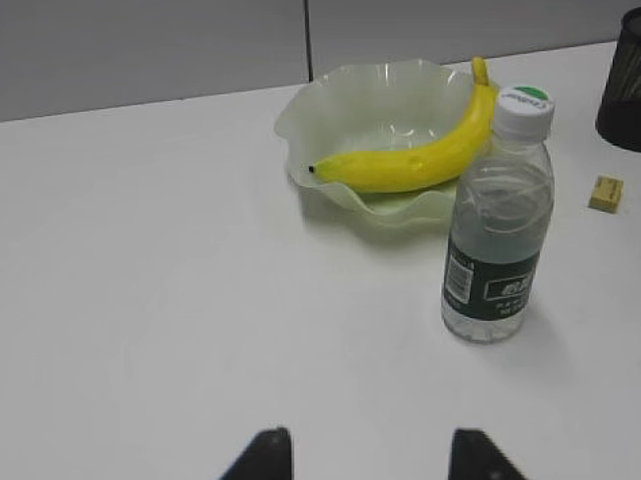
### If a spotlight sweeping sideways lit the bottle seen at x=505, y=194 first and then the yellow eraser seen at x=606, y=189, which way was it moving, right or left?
Right.

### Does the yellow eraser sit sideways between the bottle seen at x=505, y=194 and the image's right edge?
Yes.

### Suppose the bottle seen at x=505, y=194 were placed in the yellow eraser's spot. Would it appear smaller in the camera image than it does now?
Yes.

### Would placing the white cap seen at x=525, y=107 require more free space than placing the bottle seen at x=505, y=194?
No.

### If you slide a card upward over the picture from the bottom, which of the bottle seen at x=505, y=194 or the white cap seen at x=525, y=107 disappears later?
The white cap.

